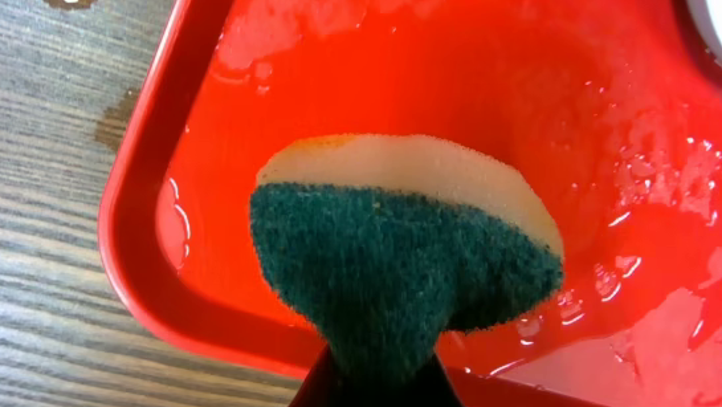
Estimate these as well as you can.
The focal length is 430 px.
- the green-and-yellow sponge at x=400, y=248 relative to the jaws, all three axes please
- 0.4 centimeters right, 3.4 centimeters up and 1.3 centimeters back
